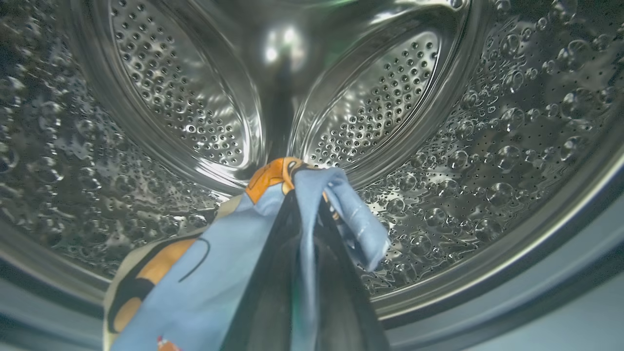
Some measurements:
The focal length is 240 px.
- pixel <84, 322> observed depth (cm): 14.6
